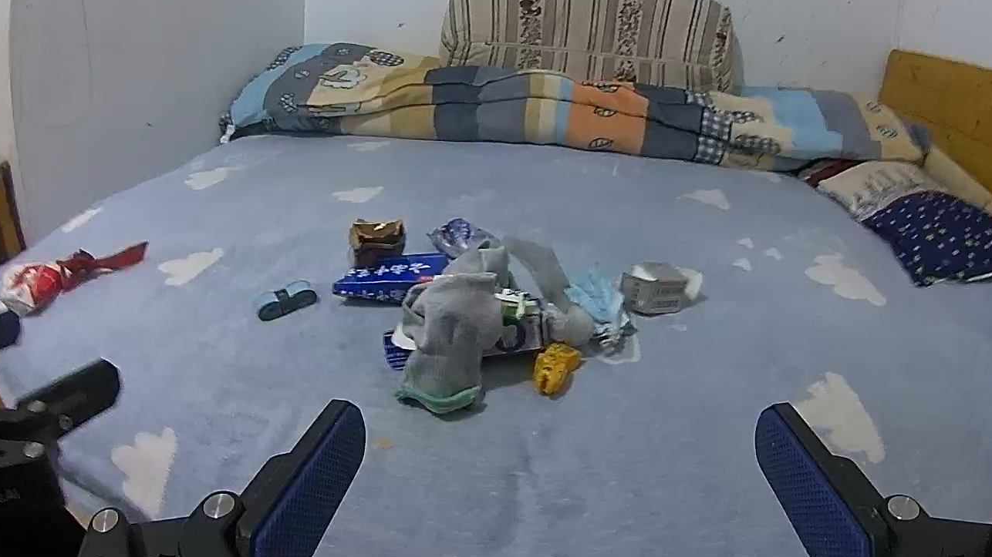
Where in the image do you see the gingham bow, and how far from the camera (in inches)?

This image doesn't seem to have a gingham bow in it.

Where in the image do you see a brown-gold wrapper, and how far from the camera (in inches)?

376,239, 16.7 in

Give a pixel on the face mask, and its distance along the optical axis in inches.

598,301, 17.1 in

